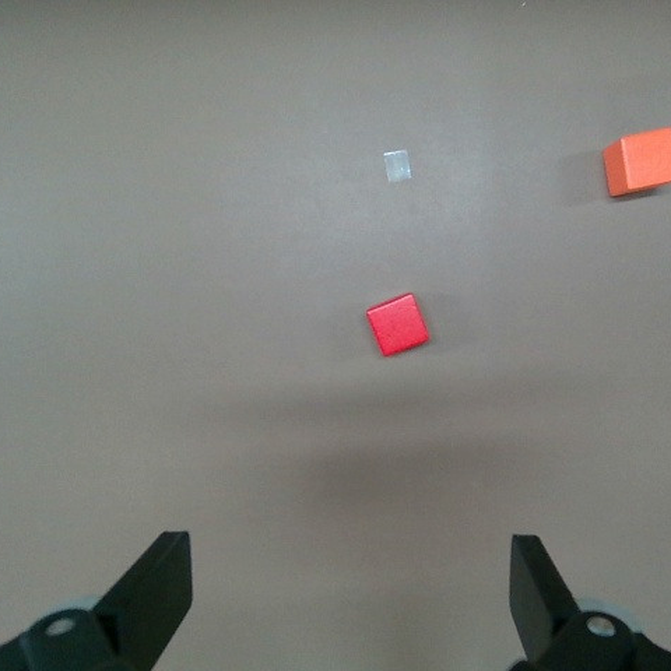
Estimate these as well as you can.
In the gripper's camera frame, the direction toward the red block seen at [397, 320] is up.
The forward offset of the red block seen at [397, 320] from the gripper's fingertips along the gripper's axis is 15 in.
With the gripper as reference, the red block seen at [397, 320] sits to the right.
